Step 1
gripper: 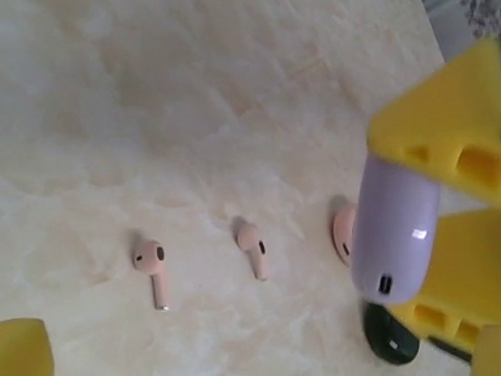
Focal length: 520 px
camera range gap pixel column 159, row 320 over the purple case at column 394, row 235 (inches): 4.4
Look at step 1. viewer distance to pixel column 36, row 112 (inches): 9.0
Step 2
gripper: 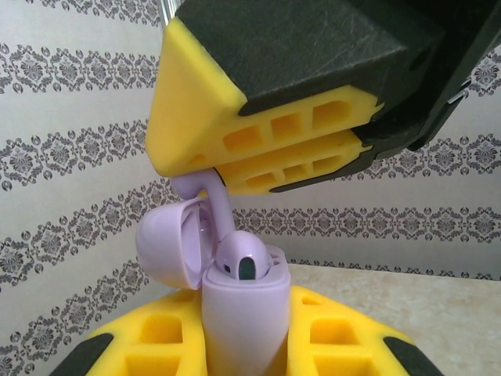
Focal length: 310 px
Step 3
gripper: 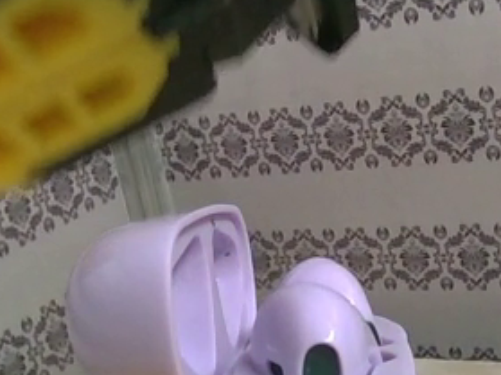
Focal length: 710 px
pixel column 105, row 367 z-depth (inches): 2.8
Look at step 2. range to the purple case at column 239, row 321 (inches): 2.6
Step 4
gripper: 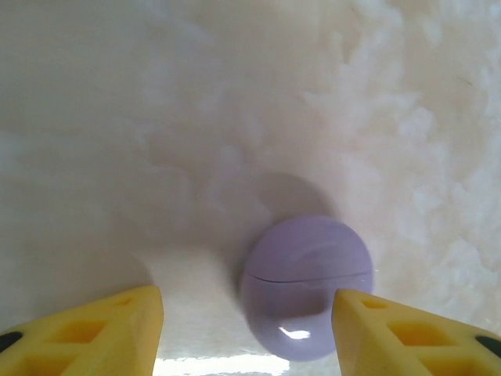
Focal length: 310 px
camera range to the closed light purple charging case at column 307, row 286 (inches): 3.8
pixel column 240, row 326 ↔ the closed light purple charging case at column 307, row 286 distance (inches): 1.3
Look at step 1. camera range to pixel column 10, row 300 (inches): 7.7
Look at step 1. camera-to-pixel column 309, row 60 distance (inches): 17.1
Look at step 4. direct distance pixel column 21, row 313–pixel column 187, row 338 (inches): 1.9
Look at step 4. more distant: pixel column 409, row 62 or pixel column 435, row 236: pixel column 435, row 236
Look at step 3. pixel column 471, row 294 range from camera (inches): 26.9
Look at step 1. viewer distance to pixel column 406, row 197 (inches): 5.0
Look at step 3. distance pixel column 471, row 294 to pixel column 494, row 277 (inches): 1.3
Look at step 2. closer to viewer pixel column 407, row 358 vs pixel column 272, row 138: pixel column 407, row 358
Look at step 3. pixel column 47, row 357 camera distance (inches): 27.3
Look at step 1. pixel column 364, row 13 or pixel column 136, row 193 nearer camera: pixel column 136, row 193
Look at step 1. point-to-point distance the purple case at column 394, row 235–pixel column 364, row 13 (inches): 19.3
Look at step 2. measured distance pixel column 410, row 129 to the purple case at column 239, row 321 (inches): 2.9
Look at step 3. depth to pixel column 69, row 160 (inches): 5.2
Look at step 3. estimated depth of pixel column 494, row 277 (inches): 26.2
